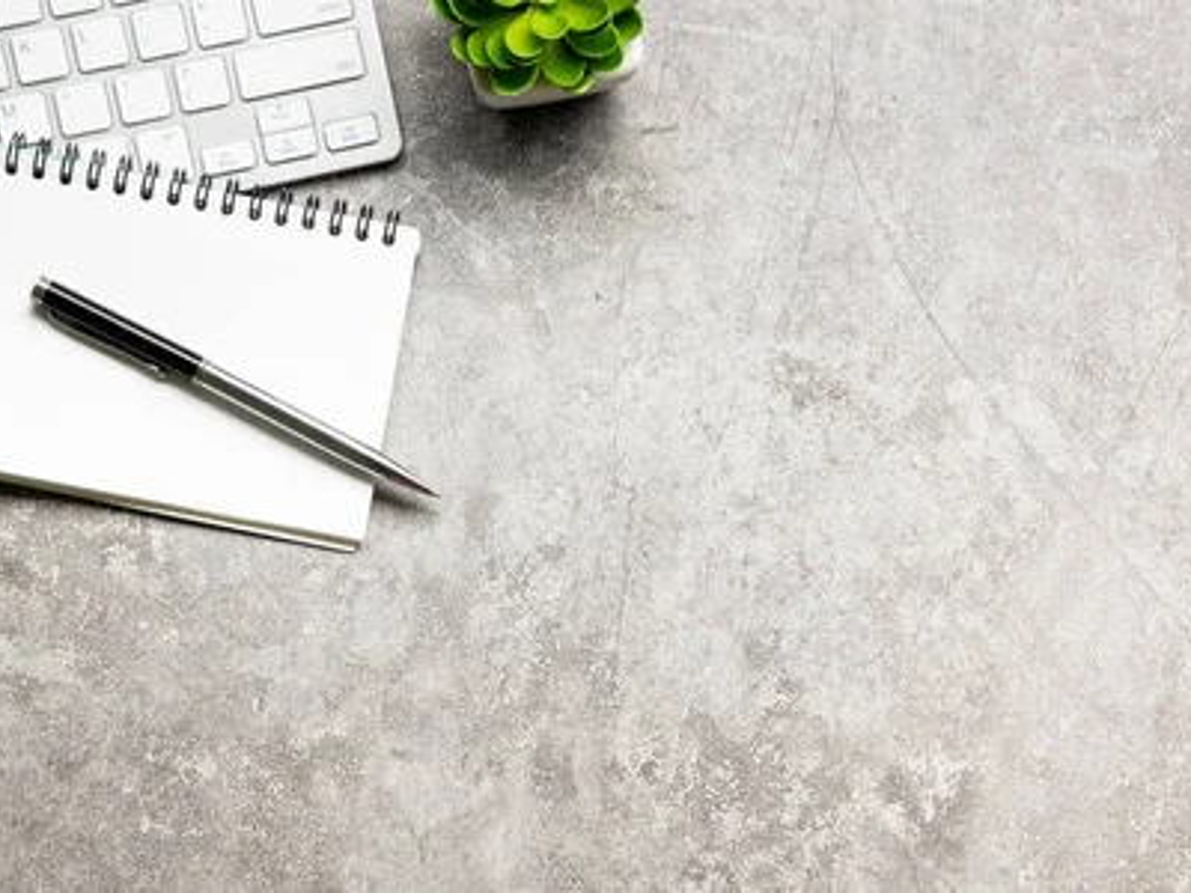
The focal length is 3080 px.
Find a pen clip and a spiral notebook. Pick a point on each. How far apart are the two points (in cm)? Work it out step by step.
Pen clip: at (105, 343), depth ≈ 95.6 cm
Spiral notebook: at (186, 290), depth ≈ 96.5 cm
Difference in the image plane ≈ 2.9 cm
Depth difference = 96.5 - 95.6 = 0.9 cm
Total distance = √(difference in the image plane² + depth difference²) = √(2.9² + 0.9²) = 3.0 cm
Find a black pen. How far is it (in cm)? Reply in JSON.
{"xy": [209, 379], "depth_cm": 95.5}
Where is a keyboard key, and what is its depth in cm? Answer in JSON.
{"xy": [299, 63], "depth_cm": 96.6}
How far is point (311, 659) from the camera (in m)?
0.971
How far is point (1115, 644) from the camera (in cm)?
99.1
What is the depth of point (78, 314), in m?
0.952
